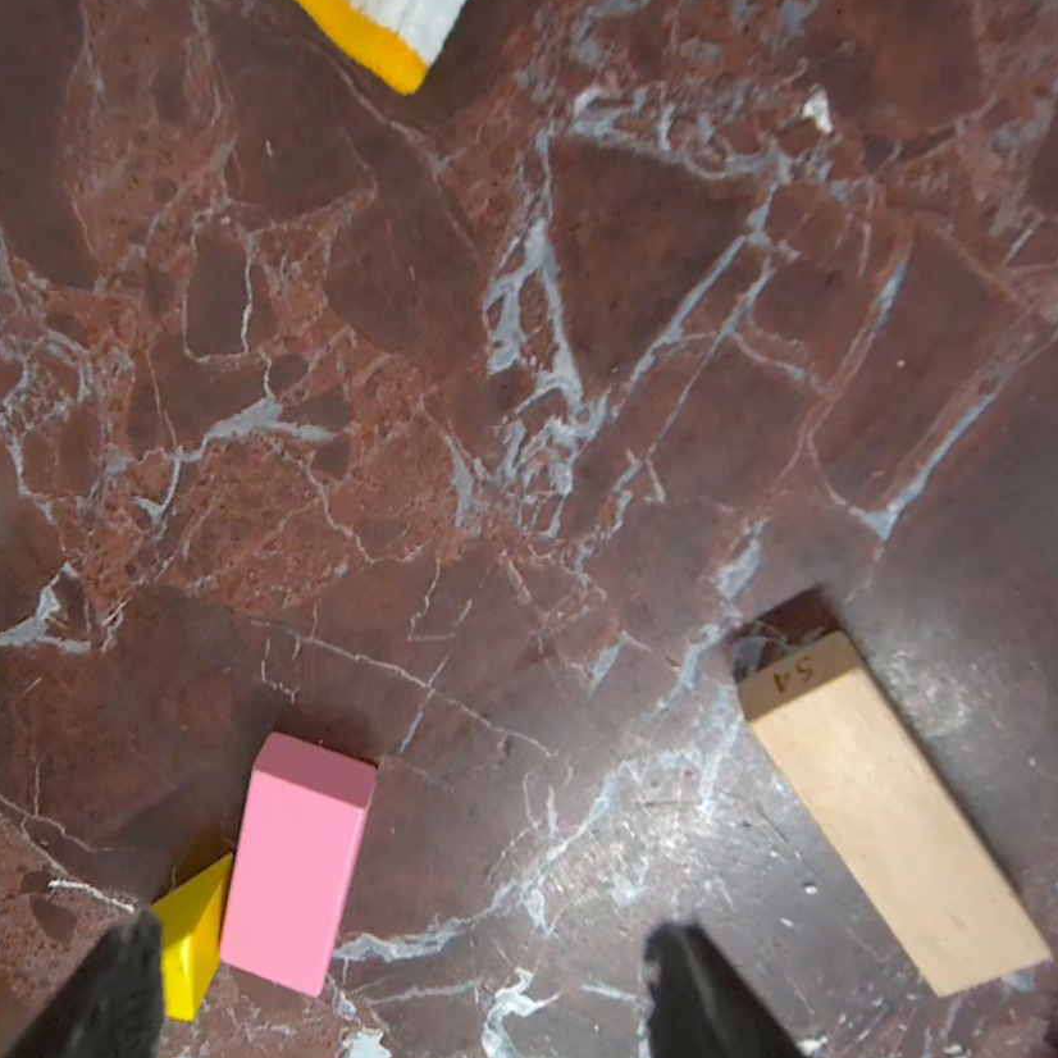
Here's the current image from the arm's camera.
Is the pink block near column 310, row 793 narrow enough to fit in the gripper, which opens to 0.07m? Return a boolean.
true

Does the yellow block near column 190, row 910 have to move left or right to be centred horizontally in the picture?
right

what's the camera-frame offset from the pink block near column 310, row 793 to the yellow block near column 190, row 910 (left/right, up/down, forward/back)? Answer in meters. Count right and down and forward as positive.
-0.033, 0.034, 0.017

